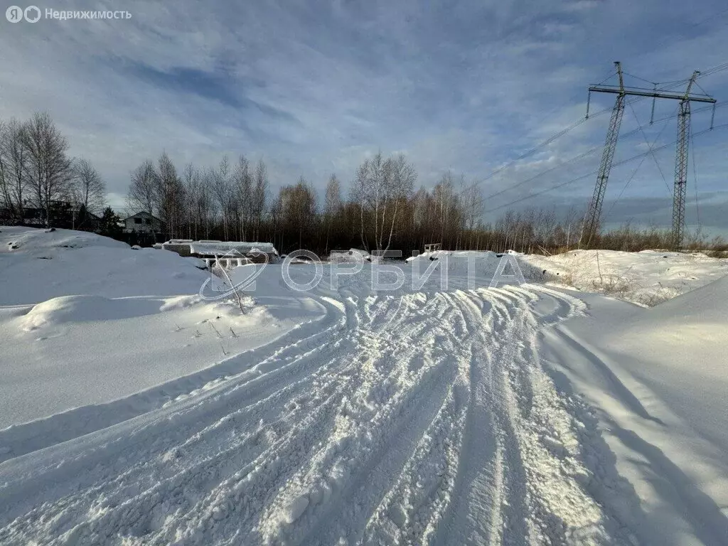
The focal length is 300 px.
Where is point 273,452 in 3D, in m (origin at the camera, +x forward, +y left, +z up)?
(2.13, 0.64, -1.27)

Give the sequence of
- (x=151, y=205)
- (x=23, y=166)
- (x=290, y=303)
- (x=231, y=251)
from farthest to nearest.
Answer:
(x=151, y=205)
(x=23, y=166)
(x=231, y=251)
(x=290, y=303)

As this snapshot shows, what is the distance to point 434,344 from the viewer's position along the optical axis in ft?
14.3

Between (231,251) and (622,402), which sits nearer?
(622,402)

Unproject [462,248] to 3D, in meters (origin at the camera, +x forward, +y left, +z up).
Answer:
(34.56, -11.27, 2.81)

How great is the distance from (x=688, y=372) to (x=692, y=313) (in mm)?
1379

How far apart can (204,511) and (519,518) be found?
1.76 metres

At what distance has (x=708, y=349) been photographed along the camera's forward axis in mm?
3332

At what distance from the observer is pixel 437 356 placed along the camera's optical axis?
3932 millimetres

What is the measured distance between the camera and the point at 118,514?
5.37ft

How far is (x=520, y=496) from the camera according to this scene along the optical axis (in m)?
1.83

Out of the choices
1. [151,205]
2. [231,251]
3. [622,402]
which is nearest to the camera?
[622,402]

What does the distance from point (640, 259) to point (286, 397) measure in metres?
15.7

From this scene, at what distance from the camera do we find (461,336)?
188 inches

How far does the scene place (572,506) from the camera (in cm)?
175

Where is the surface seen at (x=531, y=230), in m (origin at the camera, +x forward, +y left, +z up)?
(38.19, -21.17, 5.35)

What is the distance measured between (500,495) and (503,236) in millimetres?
39765

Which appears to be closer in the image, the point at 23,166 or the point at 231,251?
the point at 231,251

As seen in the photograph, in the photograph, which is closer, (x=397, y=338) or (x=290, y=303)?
(x=397, y=338)

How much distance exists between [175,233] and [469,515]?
3372 centimetres

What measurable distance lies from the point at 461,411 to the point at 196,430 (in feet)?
7.22

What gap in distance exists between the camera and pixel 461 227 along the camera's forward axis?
115ft

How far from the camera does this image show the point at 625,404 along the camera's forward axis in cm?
277
